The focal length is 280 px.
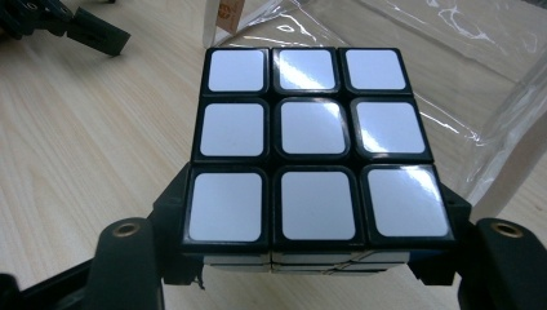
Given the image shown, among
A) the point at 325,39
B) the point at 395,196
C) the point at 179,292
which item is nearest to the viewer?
the point at 395,196

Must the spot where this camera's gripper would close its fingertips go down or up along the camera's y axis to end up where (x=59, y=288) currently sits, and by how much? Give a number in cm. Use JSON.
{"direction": "down", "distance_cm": 2.3}

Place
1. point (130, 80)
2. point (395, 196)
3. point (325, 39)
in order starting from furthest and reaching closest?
point (325, 39) → point (130, 80) → point (395, 196)

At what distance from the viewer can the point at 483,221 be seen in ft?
0.223

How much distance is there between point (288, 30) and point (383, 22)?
0.109m

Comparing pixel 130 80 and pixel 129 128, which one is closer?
pixel 129 128

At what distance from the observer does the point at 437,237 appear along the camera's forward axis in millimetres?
63

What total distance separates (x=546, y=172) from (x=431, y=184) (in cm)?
21.3

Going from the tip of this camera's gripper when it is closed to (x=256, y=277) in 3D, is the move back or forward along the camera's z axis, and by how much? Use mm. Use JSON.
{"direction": "forward", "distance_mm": 41}

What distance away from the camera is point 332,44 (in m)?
0.275

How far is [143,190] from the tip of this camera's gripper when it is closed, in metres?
0.112

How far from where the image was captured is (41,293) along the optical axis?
0.060 meters

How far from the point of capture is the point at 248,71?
8.5cm

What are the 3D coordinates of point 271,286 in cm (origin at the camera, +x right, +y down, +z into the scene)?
(-0.1, 7.1, 15.1)

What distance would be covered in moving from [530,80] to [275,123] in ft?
1.036

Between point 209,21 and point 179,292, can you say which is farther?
point 209,21

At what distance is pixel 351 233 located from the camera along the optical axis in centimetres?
6.3

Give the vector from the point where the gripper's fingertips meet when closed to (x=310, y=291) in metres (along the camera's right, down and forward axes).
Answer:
(0.011, 0.067, 0.039)

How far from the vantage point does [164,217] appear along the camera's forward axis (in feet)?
0.239

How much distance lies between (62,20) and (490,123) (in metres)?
0.340

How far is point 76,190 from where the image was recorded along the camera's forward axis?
17.4cm

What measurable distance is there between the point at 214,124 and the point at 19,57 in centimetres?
26.5

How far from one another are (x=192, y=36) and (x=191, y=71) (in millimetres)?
50

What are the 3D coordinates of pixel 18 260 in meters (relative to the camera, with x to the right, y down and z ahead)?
(-0.136, 0.057, 0.149)

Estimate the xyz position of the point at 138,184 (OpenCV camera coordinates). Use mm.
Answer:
(-86, 19, 179)

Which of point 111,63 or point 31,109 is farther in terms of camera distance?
point 111,63

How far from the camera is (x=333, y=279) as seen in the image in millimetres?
155
